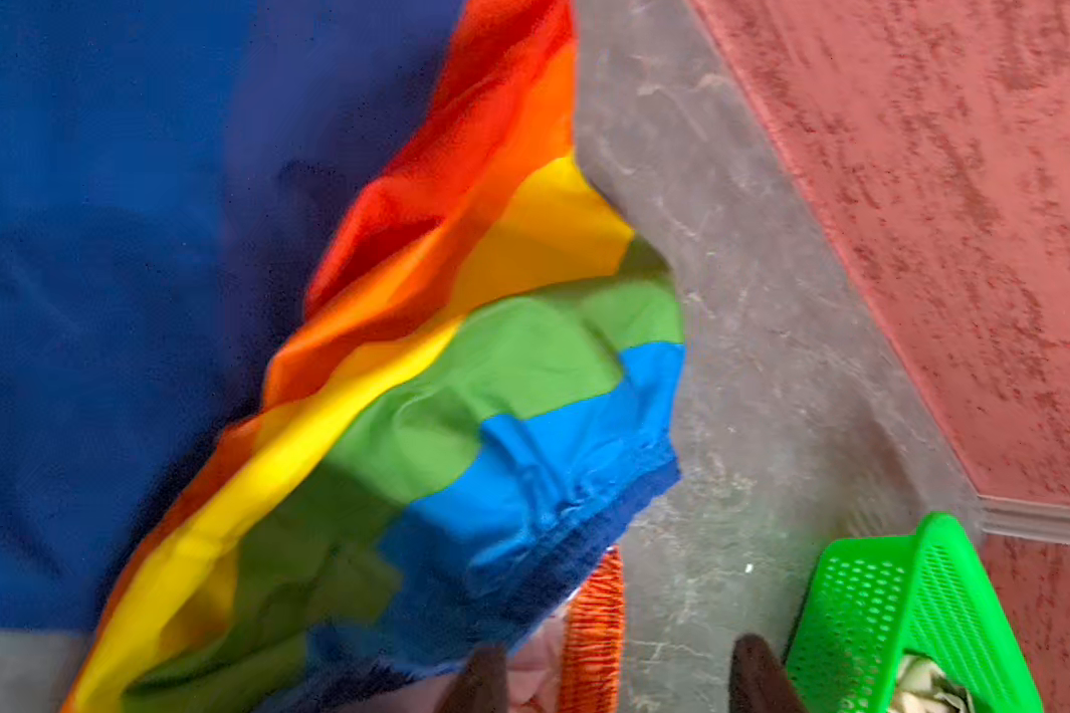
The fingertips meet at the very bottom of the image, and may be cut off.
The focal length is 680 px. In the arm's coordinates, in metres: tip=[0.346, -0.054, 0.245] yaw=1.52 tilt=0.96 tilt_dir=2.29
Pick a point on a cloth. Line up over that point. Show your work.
Cloth: at (389, 522)
Going straight down, the gripper lands at: (219, 521)
Gap right in the image ≈ 0.057 m
Gap up in the image ≈ -0.008 m
Image right, in the arm's axes = (cos(yaw), sin(yaw)) = (cos(1.52), sin(1.52)) = (0.051, 0.999)
Image up, in the arm's axes = (-sin(yaw), cos(yaw)) = (-0.999, 0.051)
Move = gap right × image right + gap up × image up = 0.057 × (0.051, 0.999) + (-0.008) × (-0.999, 0.051) = (0.011, 0.057) m
Goal = tip + move = (0.346, -0.054) + (0.011, 0.057) = (0.357, 0.003) m
Length of the move = √(0.011² + 0.057²) = 0.058 m
Already lined up (within 0.02 m)? 0.058 ≥ 0.02, so no
